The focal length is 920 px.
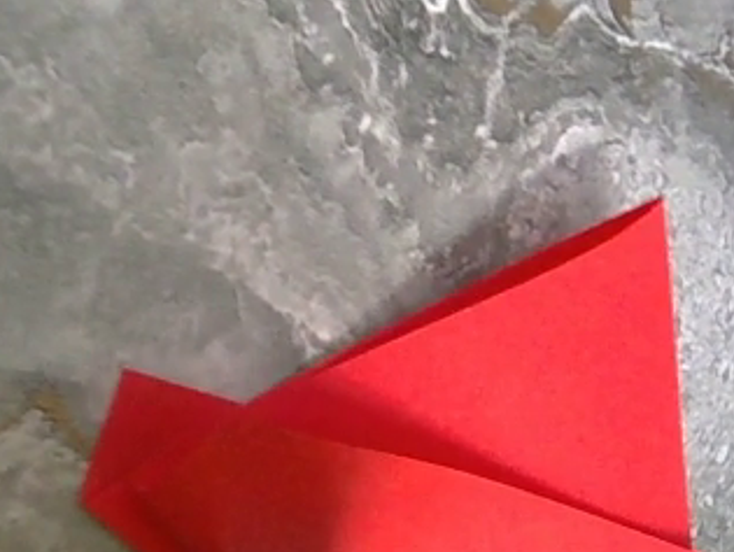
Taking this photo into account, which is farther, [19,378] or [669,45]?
[669,45]

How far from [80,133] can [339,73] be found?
1.16 inches

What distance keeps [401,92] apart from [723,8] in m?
0.066

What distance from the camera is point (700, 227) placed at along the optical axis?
144mm

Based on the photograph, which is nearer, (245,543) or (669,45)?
(245,543)

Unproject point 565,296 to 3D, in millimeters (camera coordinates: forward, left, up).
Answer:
(119, -25, -3)

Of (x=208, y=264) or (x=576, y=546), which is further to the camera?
(x=576, y=546)

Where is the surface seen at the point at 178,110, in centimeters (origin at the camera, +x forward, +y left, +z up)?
(8.4, 1.8, 1.5)

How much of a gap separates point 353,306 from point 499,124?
0.099ft

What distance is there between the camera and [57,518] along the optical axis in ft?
0.265

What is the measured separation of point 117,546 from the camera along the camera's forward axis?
8.5cm

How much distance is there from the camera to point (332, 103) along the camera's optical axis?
3.77 inches

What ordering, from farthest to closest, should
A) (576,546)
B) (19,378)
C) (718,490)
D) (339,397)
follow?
(718,490)
(576,546)
(339,397)
(19,378)

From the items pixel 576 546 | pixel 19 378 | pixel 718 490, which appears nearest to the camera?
pixel 19 378

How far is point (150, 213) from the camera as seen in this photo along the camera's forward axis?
3.28 inches

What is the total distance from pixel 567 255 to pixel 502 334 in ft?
0.050

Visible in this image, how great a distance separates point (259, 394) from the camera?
0.094 m

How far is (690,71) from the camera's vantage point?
138mm

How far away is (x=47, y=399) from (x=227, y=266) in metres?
0.022

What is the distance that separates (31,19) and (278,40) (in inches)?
0.99

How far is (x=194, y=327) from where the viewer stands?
8.8 centimetres

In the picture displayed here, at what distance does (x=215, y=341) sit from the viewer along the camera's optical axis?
90 mm

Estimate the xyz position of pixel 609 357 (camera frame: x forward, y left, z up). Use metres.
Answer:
(0.126, -0.032, -0.011)
